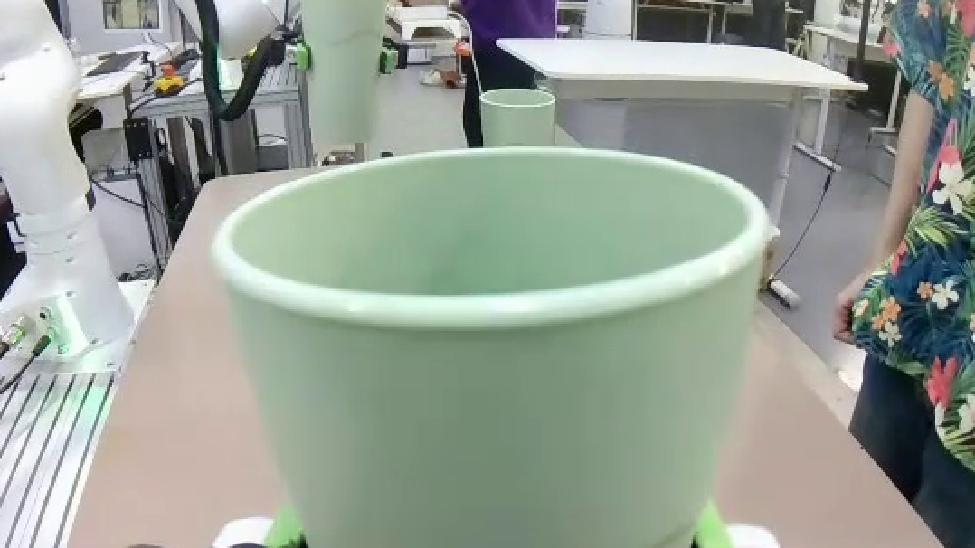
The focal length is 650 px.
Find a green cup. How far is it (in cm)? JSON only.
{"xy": [516, 116], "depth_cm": 71.1}
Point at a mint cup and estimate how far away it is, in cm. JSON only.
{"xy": [496, 339], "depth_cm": 6.0}
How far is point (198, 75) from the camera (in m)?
2.208
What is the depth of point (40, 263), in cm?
73.3
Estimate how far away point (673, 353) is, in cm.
6.6
